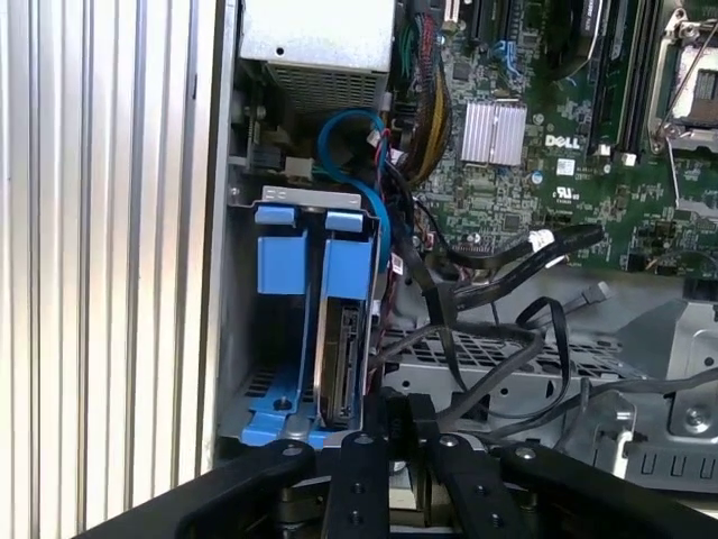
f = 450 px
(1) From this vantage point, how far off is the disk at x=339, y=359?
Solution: ~21.3 cm
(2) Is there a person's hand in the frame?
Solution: No, none visible.
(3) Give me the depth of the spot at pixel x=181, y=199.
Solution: ~35.2 cm
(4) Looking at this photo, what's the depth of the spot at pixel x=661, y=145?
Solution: ~32.6 cm
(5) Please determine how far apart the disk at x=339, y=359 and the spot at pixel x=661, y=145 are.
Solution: ~29.3 cm
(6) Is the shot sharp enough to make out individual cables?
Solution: Yes, it's clear enough to pick out individual cables.
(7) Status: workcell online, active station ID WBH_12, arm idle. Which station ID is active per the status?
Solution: WBH_12
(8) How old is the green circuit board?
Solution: Can't tell its age from the photo.
